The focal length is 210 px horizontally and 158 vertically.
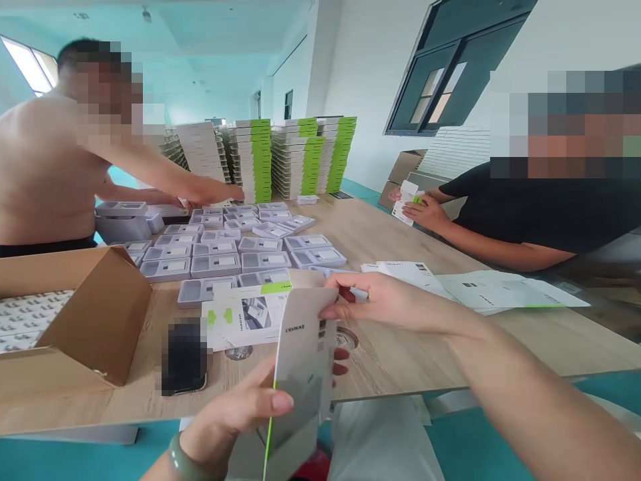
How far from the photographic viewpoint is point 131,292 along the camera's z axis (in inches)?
12.67

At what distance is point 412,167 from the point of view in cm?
250.6

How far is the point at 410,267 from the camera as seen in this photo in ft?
1.933

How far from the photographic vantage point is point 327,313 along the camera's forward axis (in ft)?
0.806

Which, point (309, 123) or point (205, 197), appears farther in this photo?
point (309, 123)

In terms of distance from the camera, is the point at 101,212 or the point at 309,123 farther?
the point at 309,123

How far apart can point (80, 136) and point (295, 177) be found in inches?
33.42

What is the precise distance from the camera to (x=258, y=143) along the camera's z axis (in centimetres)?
84.6

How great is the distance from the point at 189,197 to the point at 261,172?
20.57 inches

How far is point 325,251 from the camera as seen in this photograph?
0.676 m

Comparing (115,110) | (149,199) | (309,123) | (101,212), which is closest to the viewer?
(115,110)

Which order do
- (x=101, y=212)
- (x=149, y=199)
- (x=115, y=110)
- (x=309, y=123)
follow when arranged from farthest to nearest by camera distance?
(x=309, y=123) → (x=149, y=199) → (x=101, y=212) → (x=115, y=110)

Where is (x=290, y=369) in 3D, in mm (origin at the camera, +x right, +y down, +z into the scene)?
(-29, 164, 204)

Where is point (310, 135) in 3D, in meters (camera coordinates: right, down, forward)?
(-0.051, -0.642, 0.980)

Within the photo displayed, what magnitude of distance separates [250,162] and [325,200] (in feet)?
1.553

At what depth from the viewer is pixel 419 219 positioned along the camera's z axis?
0.838 meters

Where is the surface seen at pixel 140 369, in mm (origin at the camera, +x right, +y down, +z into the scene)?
(-303, 304, 286)

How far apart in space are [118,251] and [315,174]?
968 millimetres

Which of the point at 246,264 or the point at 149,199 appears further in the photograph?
the point at 149,199

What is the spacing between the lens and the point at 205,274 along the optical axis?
0.495m

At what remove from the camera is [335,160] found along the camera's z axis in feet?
3.818

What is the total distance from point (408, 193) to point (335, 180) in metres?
0.476

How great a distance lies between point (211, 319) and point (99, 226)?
22.55 inches
